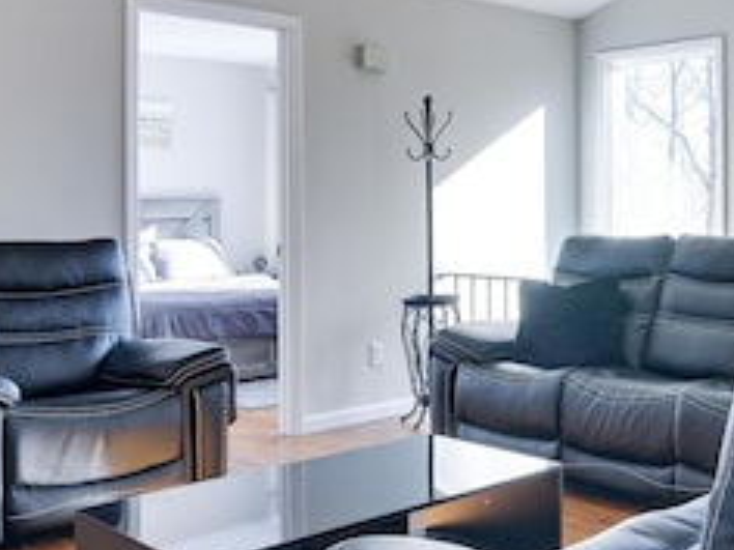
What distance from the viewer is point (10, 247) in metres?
4.57

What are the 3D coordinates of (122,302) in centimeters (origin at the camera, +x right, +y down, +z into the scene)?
(-99, 10, 473)

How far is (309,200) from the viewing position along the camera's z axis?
18.3ft

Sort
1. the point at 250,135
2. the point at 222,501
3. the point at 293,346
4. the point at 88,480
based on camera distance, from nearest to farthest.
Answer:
the point at 222,501
the point at 88,480
the point at 293,346
the point at 250,135

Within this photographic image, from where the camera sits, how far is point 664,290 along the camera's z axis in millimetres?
4445

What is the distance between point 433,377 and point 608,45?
3.03 m

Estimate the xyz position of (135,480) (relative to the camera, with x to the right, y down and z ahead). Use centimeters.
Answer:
(-81, 74, 413)

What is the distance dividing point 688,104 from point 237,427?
3305 mm

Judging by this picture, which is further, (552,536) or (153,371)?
(153,371)

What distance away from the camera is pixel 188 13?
5.20 meters

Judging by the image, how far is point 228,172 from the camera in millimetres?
9317

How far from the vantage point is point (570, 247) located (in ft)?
16.1

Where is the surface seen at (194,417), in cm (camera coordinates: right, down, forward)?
(-62, 54, 423)

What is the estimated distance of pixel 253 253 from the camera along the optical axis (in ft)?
30.9

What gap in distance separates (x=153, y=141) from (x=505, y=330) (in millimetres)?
5097

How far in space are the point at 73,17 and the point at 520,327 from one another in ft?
7.95

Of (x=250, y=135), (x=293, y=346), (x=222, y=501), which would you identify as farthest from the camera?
(x=250, y=135)

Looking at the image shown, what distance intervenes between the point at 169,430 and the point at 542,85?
11.6 ft

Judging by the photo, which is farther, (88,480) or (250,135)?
(250,135)

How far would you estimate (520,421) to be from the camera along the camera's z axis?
4.22 meters

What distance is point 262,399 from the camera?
6.58 meters

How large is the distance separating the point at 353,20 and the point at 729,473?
487 cm

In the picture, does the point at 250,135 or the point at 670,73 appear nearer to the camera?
the point at 670,73
